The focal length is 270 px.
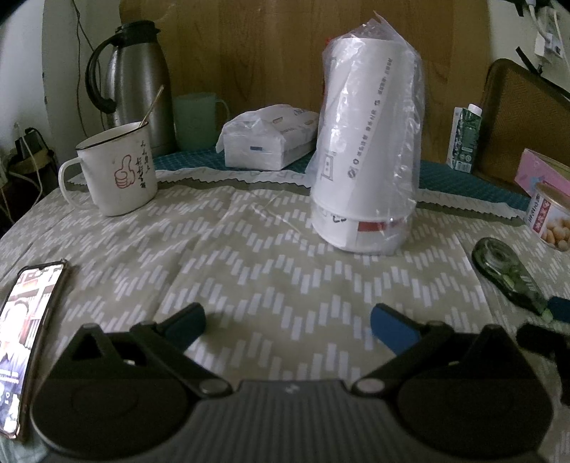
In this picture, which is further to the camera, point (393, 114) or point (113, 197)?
point (113, 197)

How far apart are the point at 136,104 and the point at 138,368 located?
1.380 ft

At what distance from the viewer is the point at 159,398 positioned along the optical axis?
5.0cm

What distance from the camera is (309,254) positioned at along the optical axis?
188 millimetres

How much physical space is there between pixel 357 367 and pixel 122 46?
50.5cm

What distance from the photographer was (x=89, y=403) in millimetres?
41

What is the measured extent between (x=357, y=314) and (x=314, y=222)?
86mm

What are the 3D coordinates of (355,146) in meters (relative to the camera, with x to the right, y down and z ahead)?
(0.040, -0.061, 0.153)

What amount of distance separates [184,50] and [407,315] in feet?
1.896

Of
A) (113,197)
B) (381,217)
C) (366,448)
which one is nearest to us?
(366,448)

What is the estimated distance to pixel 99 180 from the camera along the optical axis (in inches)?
8.14

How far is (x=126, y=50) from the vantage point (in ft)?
0.895

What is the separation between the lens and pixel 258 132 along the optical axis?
0.960 feet

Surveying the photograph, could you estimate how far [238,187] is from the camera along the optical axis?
0.272 m

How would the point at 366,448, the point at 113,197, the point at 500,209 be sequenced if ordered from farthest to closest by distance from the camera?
the point at 500,209, the point at 113,197, the point at 366,448

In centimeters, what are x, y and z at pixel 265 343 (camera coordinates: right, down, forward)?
(-1.3, 5.0, 13.1)

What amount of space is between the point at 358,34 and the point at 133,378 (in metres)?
0.201

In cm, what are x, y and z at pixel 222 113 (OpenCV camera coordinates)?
(-12.4, -24.0, 42.8)

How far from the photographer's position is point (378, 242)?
179 millimetres

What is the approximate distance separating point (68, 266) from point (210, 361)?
0.157 m

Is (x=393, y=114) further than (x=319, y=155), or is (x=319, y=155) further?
(x=319, y=155)

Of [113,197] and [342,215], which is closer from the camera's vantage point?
[342,215]

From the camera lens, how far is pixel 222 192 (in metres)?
0.262
